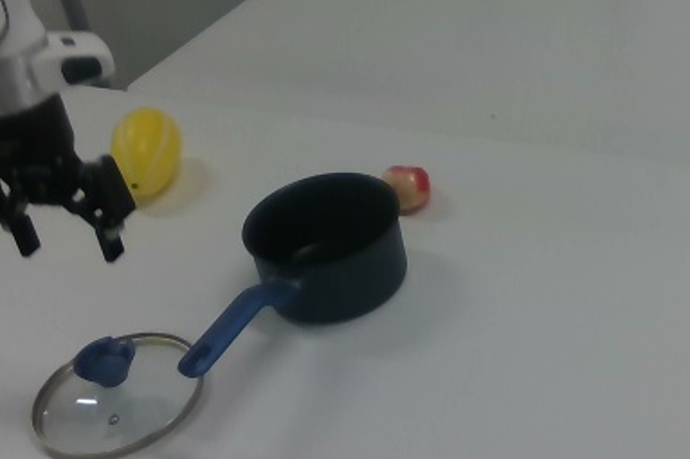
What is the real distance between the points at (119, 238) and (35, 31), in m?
0.20
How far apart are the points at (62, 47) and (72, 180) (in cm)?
11.8
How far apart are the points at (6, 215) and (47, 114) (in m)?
0.13
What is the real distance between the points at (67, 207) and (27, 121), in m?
0.09
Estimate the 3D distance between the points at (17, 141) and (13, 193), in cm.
7.7
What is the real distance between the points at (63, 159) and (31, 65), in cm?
9.3
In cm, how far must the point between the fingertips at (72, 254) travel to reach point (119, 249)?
5.6
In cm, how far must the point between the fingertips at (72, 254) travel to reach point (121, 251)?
5.7
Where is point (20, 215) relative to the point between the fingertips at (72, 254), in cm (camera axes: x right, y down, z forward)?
-4.7, -3.7, -0.5
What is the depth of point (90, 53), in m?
0.92
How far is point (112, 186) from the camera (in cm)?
95.9
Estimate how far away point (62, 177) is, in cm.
95.4
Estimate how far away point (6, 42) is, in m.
0.88
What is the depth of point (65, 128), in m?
0.95
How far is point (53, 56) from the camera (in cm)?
90.4
